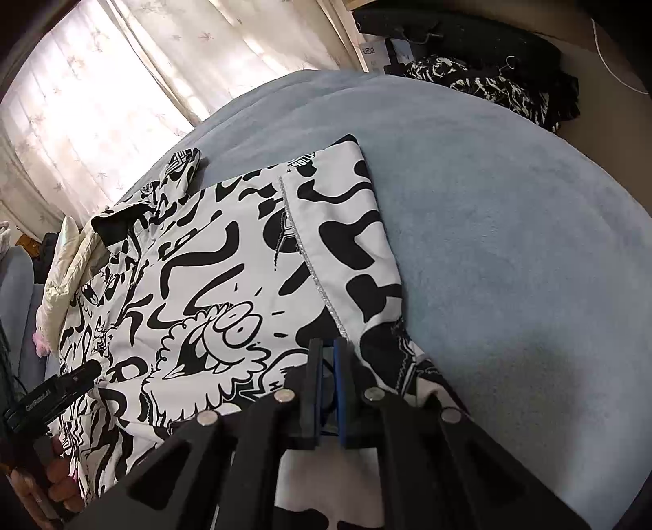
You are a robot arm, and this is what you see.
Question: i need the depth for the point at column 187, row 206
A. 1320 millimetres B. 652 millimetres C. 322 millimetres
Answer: C

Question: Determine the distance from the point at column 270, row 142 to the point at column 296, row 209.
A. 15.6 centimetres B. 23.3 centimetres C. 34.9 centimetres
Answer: B

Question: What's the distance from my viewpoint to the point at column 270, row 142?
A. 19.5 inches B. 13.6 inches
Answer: B

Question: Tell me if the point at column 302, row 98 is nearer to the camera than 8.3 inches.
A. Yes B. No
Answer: B

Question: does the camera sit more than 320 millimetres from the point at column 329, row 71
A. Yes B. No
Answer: A

